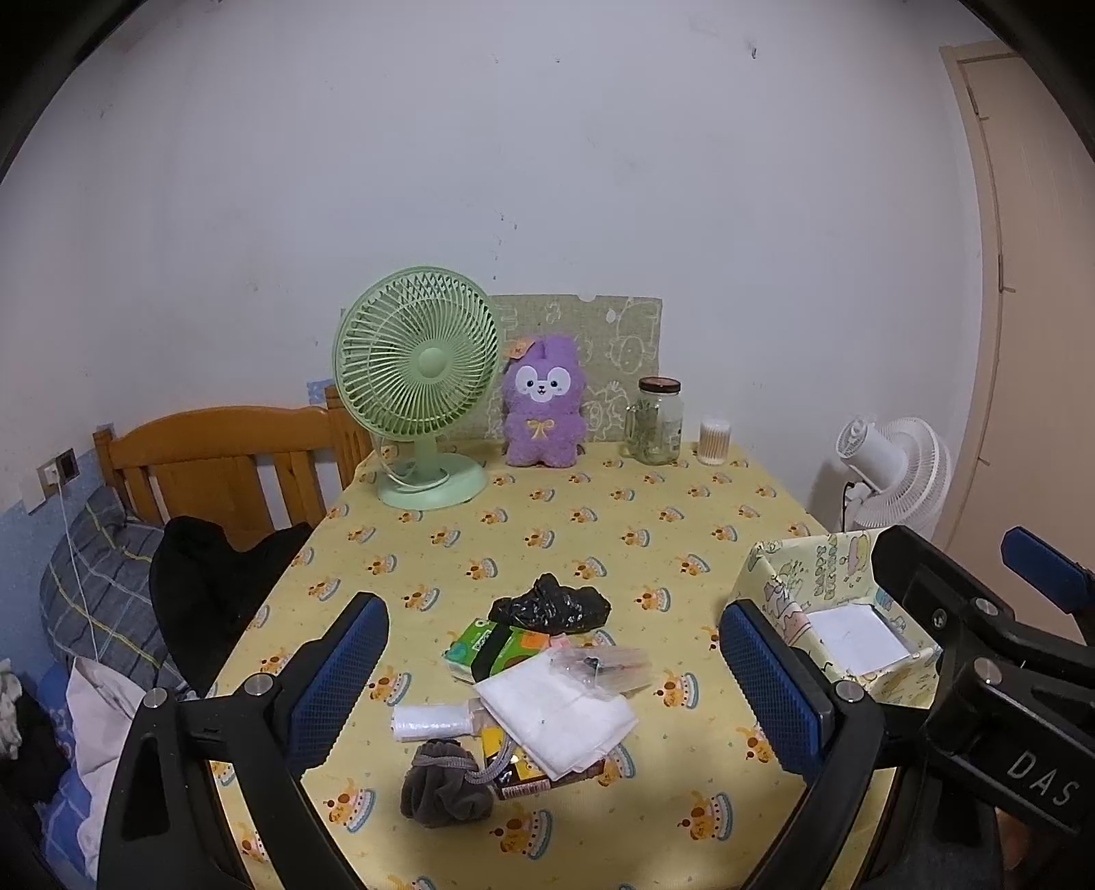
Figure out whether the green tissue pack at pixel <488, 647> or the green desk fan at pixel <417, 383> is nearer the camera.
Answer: The green tissue pack
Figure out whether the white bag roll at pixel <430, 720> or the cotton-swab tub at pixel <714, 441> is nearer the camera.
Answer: The white bag roll
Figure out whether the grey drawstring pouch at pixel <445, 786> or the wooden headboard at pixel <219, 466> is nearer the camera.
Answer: The grey drawstring pouch
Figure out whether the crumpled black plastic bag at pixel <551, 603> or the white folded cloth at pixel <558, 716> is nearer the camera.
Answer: The white folded cloth
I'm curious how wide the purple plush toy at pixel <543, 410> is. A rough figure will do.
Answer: 0.13 m
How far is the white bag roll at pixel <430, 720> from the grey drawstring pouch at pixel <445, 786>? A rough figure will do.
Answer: 0.07 m
